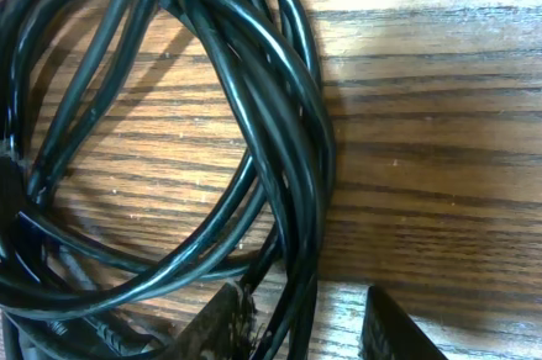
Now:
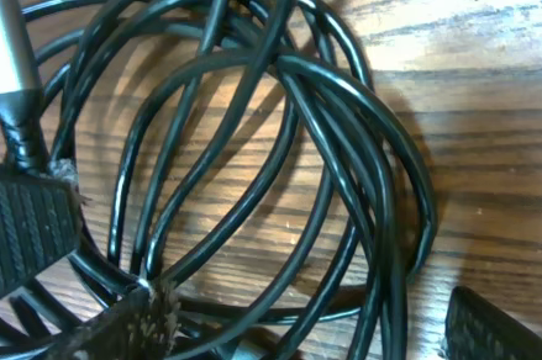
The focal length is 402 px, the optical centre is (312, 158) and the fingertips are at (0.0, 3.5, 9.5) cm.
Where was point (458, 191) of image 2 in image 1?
[373, 142]
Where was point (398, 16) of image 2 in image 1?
out of view
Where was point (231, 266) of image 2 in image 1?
[137, 229]
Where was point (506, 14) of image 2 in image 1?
out of view
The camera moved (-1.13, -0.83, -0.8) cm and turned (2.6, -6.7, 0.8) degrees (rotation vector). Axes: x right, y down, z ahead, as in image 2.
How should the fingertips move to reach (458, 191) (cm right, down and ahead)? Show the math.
In image 1: (373, 142)
Lens distortion: small
Corrected for the turn = (373, 142) rotated by (-2.6, 6.7, -0.8) degrees = (422, 159)
Parallax in x = 422 - 458 = -36 px
Pixels from centre = 422 - 312 = 110 px
Depth = (focal length · move right - pixels from centre · move ahead) / parallax = (402 · (-1.13) - 110 · (-0.8)) / (-36) = (-454.26 - (-88)) / (-36) = -366.26 / (-36) = 10.2 cm
Right of the camera = (x - centre x) · depth / focal length = (458 - 312) · 10.2 / 402 = 3.7 cm
Down from the camera = (y - centre y) · depth / focal length = (191 - 158) · 10.2 / 402 = 0.8 cm
From the fingertips = (right, down, depth) - fingertips = (3.7, 0.8, 10.2) - (0.0, 3.5, 9.5) = (3.7, -2.7, 0.7) cm
Between the fingers? no
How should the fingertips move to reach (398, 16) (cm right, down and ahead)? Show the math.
In image 1: out of view, so can't triangulate
Depth ≈ 10.3 cm
Right of the camera = (x - centre x) · depth / focal length = (398 - 312) · 10.3 / 402 = 2.2 cm
Down from the camera = (y - centre y) · depth / focal length = (16 - 158) · 10.3 / 402 = -3.6 cm
From the fingertips = (right, down, depth) - fingertips = (2.2, -3.6, 10.3) - (0.0, 3.5, 9.5) = (2.2, -7.1, 0.8) cm
Between the fingers? no
